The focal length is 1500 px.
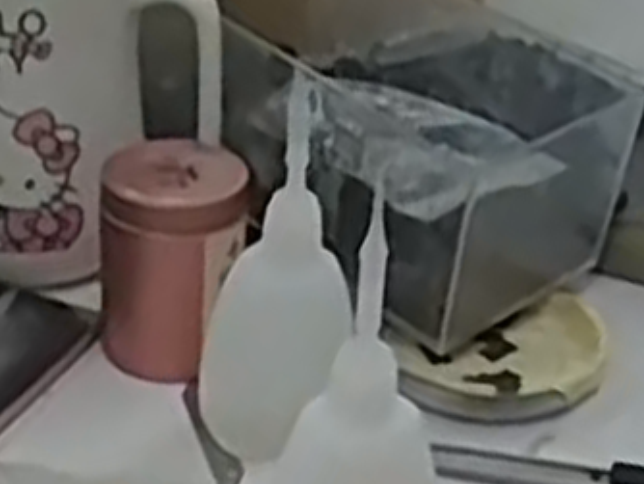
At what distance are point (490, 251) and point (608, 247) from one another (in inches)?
1.89

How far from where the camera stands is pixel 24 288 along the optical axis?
502 millimetres

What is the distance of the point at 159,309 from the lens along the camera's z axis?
1.537ft

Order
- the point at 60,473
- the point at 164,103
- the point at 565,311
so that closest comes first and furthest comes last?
the point at 60,473 → the point at 565,311 → the point at 164,103

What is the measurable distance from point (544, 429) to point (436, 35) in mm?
215

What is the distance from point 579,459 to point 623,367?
0.049 m

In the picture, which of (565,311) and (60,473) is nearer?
(60,473)

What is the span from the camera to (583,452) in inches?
17.84

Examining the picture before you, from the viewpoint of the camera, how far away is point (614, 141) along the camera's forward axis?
517 mm

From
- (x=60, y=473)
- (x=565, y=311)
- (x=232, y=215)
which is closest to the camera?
(x=60, y=473)

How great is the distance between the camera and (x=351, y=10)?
2.108 feet

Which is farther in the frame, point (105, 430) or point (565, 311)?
point (565, 311)

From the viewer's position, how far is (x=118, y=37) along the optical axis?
19.40 inches

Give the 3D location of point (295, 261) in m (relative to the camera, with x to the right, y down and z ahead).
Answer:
(-0.007, 0.005, 0.421)

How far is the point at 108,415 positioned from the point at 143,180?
2.87 inches

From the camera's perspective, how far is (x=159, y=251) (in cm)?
45.8

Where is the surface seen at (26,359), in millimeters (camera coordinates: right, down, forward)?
(-93, 37, 477)

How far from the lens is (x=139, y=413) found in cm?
46.7

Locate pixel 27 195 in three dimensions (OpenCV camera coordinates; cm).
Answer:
(-9.6, -1.5, 49.2)

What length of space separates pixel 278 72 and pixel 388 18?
0.158 m

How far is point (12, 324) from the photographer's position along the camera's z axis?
0.488 m

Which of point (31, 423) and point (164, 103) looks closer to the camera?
point (31, 423)

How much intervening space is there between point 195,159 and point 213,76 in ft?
0.155
